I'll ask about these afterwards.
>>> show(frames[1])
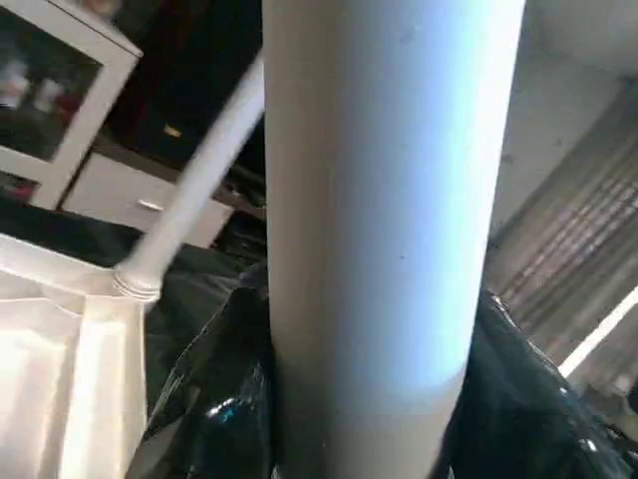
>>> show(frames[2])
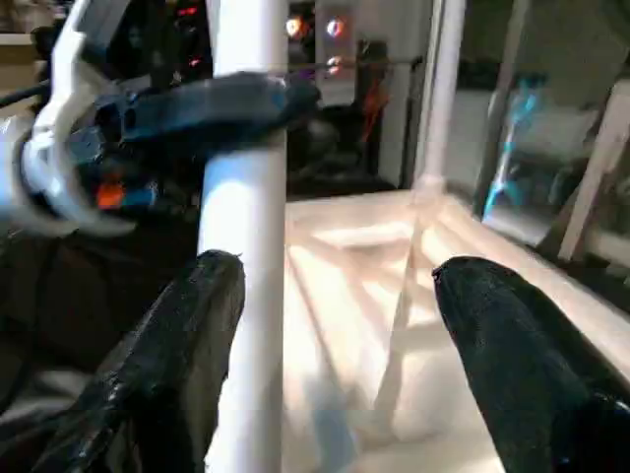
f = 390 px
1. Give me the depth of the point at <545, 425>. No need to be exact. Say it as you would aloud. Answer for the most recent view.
six centimetres
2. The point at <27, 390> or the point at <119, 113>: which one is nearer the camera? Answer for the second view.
the point at <119, 113>
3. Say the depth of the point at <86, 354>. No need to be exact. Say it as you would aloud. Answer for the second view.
thirty-six centimetres
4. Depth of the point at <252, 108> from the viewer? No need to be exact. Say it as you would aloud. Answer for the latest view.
fourteen centimetres
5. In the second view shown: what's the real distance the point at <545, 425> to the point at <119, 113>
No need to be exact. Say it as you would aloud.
sixteen centimetres
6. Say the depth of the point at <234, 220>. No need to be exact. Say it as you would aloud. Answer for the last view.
fifteen centimetres
